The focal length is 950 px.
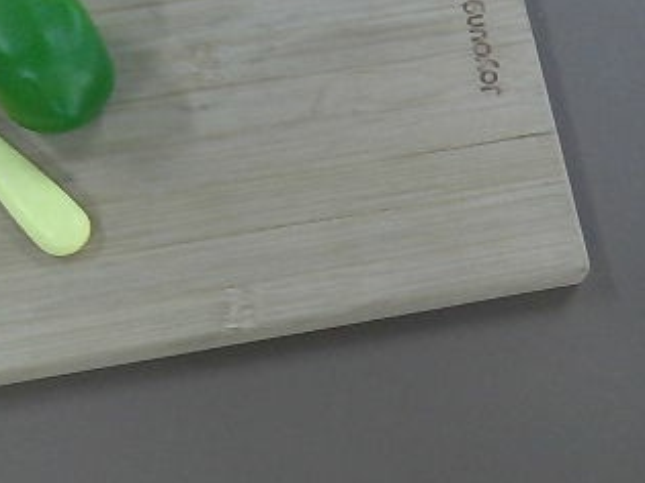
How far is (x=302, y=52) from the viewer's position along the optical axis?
421 mm

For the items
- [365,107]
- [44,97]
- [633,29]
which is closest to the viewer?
[44,97]

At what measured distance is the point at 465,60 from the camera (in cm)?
41.8

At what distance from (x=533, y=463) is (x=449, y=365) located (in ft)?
0.172

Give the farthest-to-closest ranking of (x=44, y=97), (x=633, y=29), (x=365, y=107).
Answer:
(x=633, y=29), (x=365, y=107), (x=44, y=97)

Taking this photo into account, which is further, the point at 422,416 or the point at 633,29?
the point at 633,29

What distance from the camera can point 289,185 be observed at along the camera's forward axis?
1.310 feet

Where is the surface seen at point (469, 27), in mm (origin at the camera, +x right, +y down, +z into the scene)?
(65, -93, 424)

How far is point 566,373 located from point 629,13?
0.175 metres

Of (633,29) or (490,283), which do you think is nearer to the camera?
(490,283)

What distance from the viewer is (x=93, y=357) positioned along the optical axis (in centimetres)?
37.7

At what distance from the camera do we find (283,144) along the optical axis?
1.330 feet

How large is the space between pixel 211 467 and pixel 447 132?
0.555 feet

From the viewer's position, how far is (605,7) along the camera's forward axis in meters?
0.444

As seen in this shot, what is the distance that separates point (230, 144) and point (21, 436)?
0.474ft

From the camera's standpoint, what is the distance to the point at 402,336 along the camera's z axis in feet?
1.281

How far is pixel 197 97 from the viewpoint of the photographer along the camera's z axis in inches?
16.29

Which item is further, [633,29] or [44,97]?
[633,29]

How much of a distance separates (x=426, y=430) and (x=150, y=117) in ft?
0.568

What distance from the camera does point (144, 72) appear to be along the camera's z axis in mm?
419

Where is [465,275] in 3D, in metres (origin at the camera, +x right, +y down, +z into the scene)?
(0.058, 0.014, 0.384)

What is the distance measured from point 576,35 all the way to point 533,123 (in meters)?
0.060

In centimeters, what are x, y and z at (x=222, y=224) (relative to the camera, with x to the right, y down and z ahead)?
(-4.0, -0.7, 39.4)
